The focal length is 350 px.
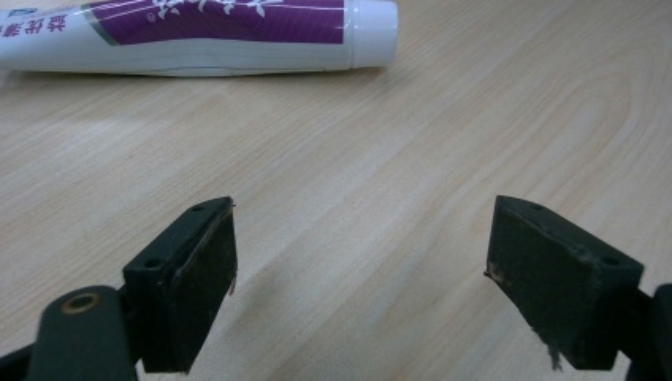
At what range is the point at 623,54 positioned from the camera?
185 millimetres

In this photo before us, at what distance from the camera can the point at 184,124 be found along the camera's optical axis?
151 millimetres

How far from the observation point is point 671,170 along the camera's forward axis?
148 mm

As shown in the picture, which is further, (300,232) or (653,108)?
(653,108)

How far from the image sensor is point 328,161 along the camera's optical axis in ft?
0.472

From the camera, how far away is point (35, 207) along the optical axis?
5.08 inches

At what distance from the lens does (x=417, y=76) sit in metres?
0.171

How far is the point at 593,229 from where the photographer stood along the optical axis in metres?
0.132

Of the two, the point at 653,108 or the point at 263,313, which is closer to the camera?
the point at 263,313

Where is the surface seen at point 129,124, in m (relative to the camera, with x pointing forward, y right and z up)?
(0.150, -0.091, 0.029)

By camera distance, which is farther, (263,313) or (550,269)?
(263,313)

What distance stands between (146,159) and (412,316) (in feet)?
0.395

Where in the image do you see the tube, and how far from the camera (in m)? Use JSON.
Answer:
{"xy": [198, 30], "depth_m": 0.146}

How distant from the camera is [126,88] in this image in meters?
0.161

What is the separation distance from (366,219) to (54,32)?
0.151 meters

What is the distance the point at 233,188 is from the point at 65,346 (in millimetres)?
90

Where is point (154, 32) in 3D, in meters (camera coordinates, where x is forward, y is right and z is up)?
(0.146, -0.077, 0.067)

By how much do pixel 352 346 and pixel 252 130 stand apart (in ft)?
0.315
